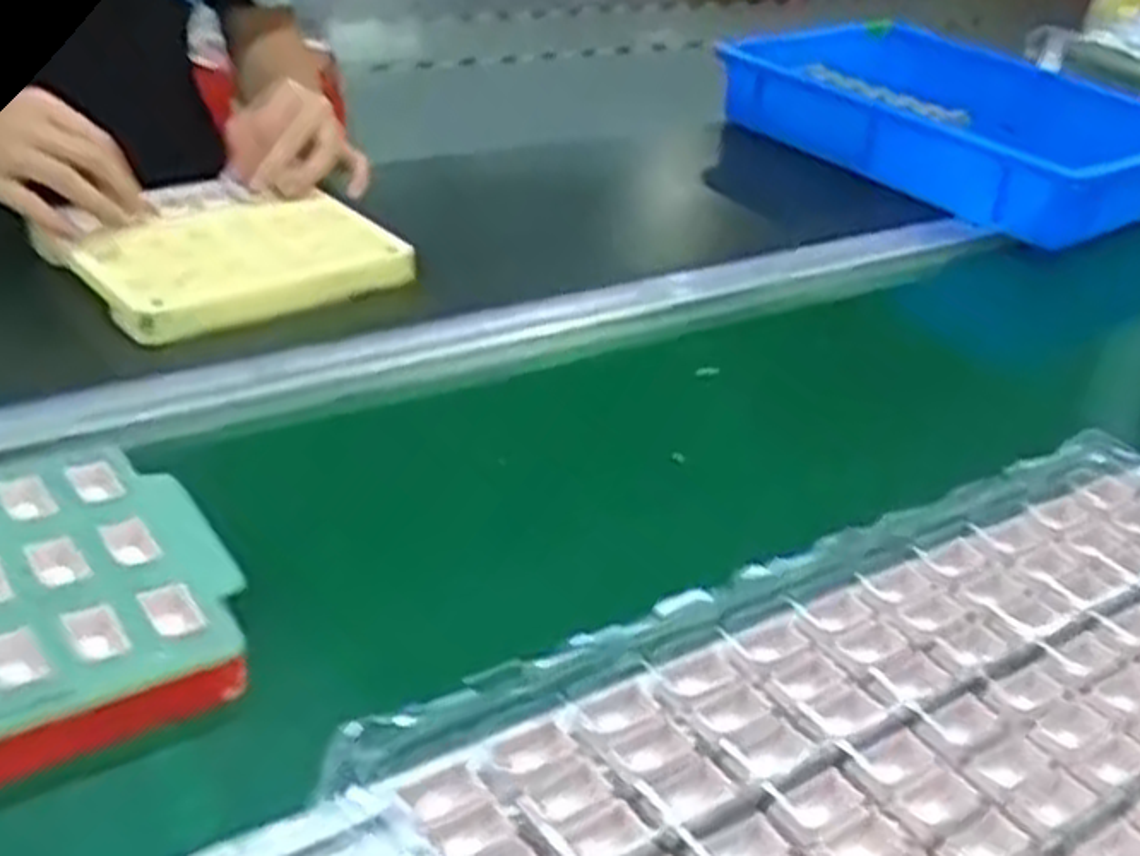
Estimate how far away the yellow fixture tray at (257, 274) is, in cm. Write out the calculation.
Endpoints: (56, 255), (415, 274)
Actual size ≈ 24.8 cm
Size in pixels = sqrt((415 - 56)^2 + (274 - 255)^2) = 360 px
Focal length ≈ 1240 px
Depth = focal length * actual size / size in pixels = 1240 * 24.8 / 360 = 85.4 cm
